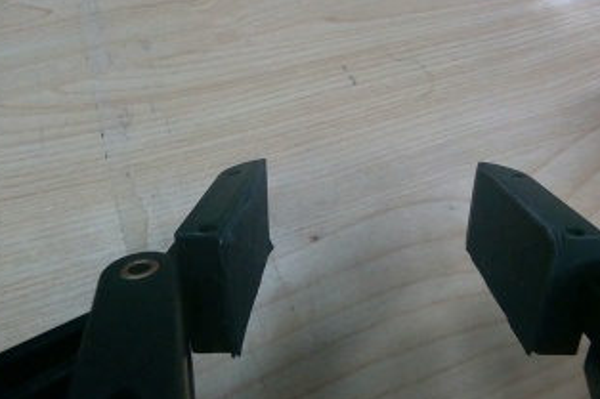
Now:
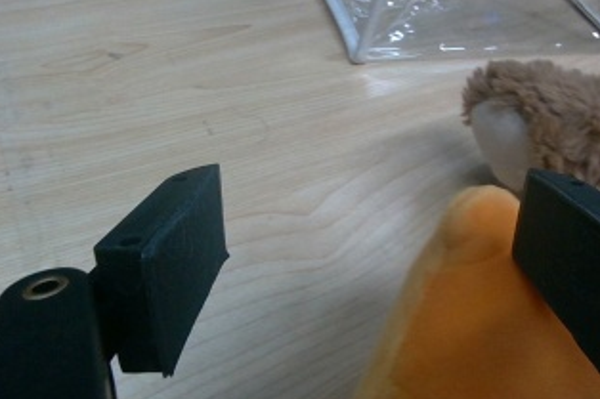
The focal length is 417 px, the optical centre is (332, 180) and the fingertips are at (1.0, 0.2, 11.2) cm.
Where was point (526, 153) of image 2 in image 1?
out of view
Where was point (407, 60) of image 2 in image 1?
out of view
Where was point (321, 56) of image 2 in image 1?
out of view
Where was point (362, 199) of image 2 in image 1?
[579, 183]
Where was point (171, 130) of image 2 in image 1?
[301, 78]
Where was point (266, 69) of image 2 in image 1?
out of view
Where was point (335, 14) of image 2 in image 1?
out of view
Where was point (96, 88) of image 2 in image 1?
[202, 23]
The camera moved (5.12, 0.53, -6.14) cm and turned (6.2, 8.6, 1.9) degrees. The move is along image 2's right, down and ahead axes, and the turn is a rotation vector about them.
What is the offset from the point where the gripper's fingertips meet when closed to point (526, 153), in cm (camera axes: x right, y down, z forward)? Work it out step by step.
In image 1: out of view, so can't triangulate
Estimated depth ≈ 17.9 cm
Right of the camera = (x − centre x) × depth / focal length = (526 − 332) × 17.9 / 417 = 8.3 cm
Down from the camera = (y − centre y) × depth / focal length = (153 − 180) × 17.9 / 417 = -1.2 cm
From the fingertips = (right, down, depth) − fingertips = (8.3, -1.2, 17.9) − (1.0, 0.2, 11.2) = (7.3, -1.4, 6.7) cm
Between the fingers? no
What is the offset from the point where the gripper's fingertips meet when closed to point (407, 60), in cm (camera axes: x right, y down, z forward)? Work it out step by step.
In image 1: out of view, so can't triangulate
Estimated depth ≈ 30.2 cm
Right of the camera = (x − centre x) × depth / focal length = (407 − 332) × 30.2 / 417 = 5.4 cm
Down from the camera = (y − centre y) × depth / focal length = (60 − 180) × 30.2 / 417 = -8.7 cm
From the fingertips = (right, down, depth) − fingertips = (5.4, -8.7, 30.2) − (1.0, 0.2, 11.2) = (4.4, -8.9, 19.0) cm
Between the fingers? no
